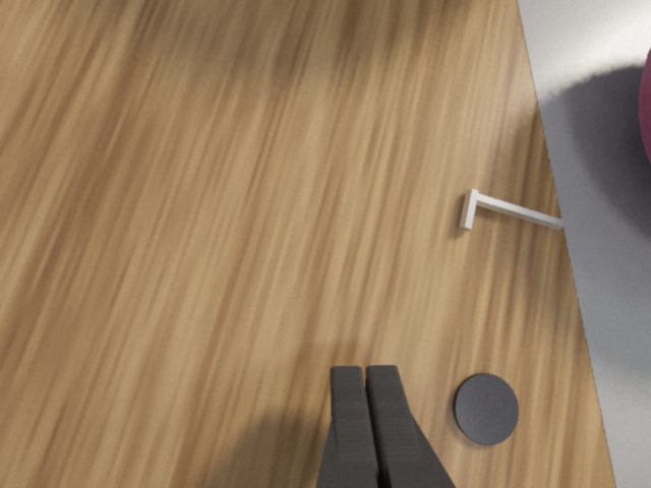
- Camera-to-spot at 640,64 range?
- 15.8cm
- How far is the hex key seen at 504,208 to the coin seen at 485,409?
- 6.5cm
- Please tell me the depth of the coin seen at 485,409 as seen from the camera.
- 12.3cm
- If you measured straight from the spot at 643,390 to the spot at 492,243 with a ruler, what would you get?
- 7.0cm
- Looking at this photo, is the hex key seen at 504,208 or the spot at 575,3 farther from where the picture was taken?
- the spot at 575,3
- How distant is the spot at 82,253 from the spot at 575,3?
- 20.4cm
